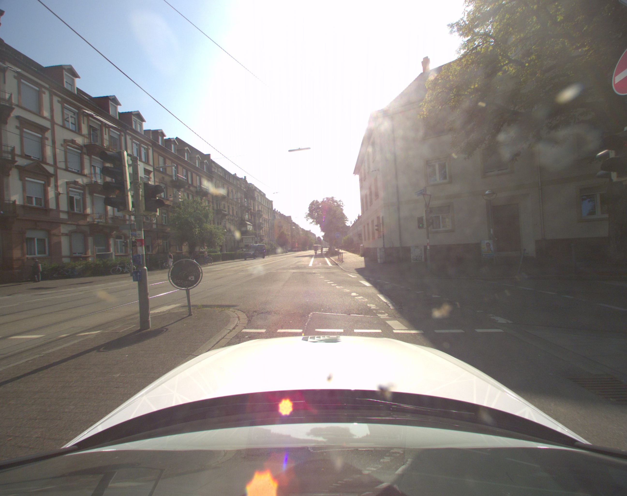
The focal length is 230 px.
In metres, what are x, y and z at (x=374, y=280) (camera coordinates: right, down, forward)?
(2.42, 1.43, 10.05)

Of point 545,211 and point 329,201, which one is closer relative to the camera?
point 545,211

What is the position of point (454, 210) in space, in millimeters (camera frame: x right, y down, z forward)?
(8441, -2200, 14523)

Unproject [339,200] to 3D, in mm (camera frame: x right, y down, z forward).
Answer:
(5259, -10991, 56617)

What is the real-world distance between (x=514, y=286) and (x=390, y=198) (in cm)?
1005

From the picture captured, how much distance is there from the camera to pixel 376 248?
1972 cm

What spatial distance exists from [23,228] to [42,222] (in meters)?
1.26

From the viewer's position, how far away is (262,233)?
2812 inches

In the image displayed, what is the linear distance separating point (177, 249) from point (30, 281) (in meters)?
17.7

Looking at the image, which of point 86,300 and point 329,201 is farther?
point 329,201

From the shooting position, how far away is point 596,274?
7767 millimetres

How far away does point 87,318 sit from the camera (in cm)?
583

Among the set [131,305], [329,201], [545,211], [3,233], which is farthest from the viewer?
[329,201]

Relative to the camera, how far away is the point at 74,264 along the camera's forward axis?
18658 millimetres

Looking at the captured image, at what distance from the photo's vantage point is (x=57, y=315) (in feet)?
20.9

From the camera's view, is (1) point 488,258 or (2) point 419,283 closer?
(2) point 419,283

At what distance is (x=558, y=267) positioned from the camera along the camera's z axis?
9300 millimetres

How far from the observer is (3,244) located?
53.1 ft

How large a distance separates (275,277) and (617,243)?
1383 cm

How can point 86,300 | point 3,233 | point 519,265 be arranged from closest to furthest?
point 86,300 < point 519,265 < point 3,233

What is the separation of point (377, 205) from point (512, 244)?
877 cm

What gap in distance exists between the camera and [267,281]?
10745mm

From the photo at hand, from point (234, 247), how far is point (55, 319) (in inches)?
1912
